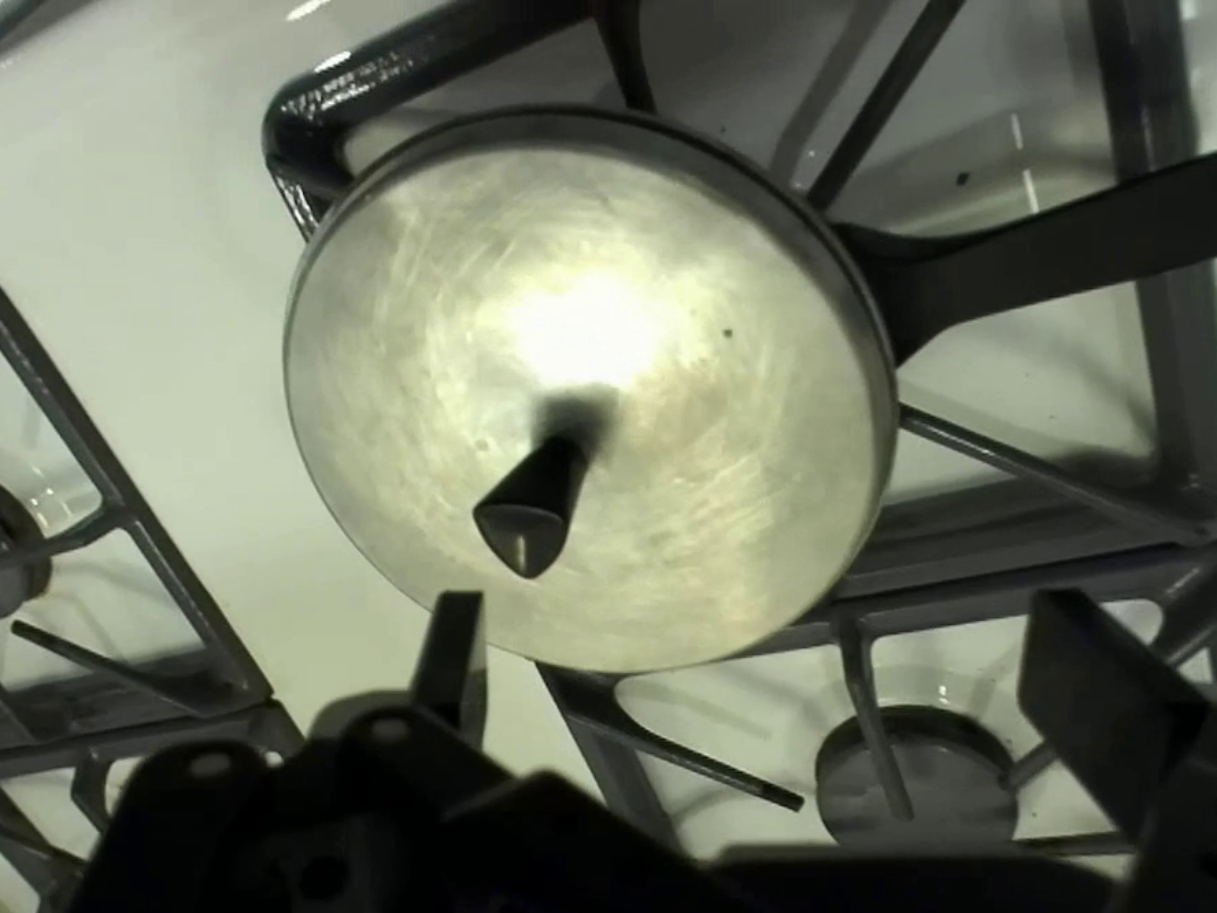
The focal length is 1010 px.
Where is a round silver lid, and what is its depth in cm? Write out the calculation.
Pixel: (574, 299)
Endpoints: (317, 233), (859, 540)
Apparent span = √((859 - 317)² + (540 - 233)²) = 623 px
Real span ≈ 15.1 cm
Distance from the camera = focal length · real span / apparent span = 1010 · 15.1 / 623 = 24.5 cm
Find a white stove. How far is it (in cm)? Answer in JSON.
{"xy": [69, 169], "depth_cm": 36.5}
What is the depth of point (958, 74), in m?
0.284
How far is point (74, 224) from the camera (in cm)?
37.7
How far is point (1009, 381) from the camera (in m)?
0.338
